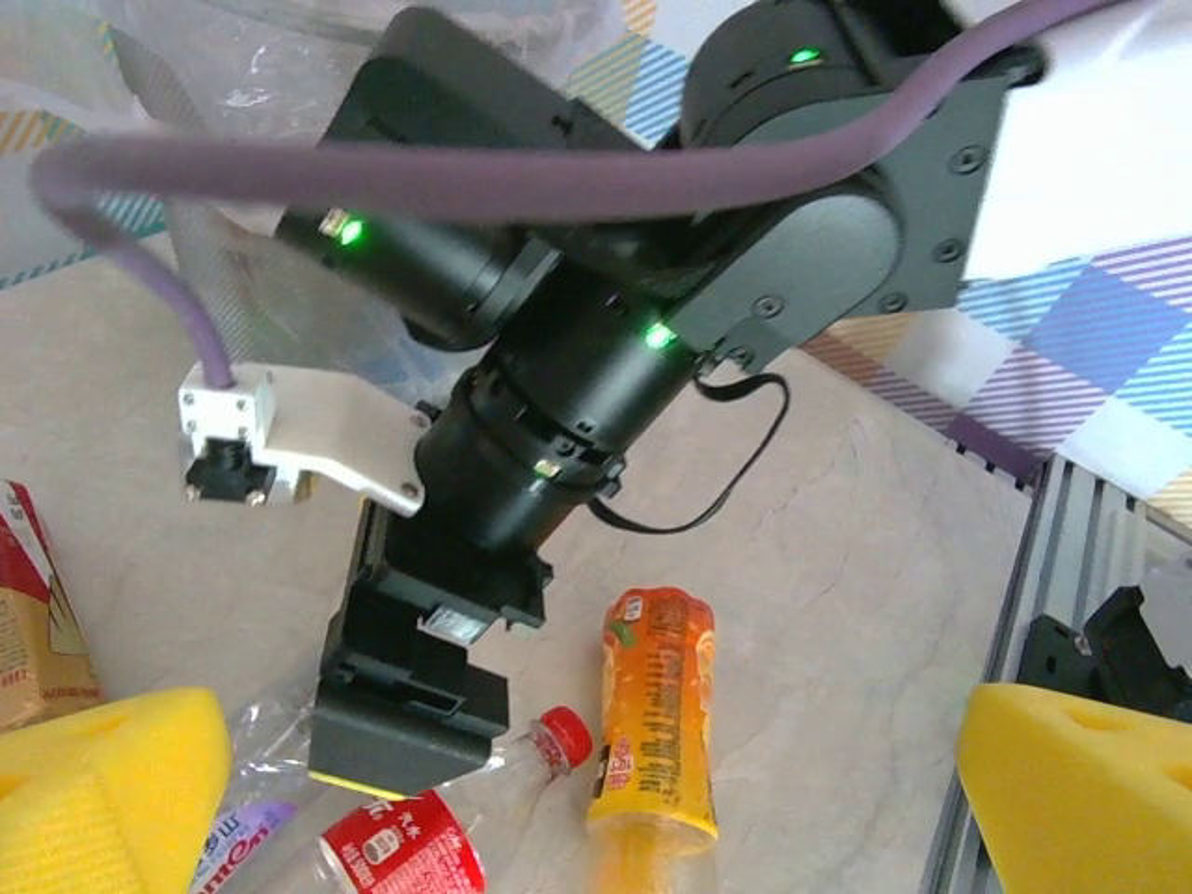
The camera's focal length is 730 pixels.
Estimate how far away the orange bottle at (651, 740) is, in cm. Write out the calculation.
True span ≈ 5.4 cm
Edge pixels: (602, 740), (710, 740)
Span in the image = 710 − 602 = 108 px
Depth = focal length × true span / span in the image = 730 × 5.4 / 108 = 36.5 cm
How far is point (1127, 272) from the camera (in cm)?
58.1
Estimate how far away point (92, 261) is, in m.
0.554
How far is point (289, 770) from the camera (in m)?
0.348
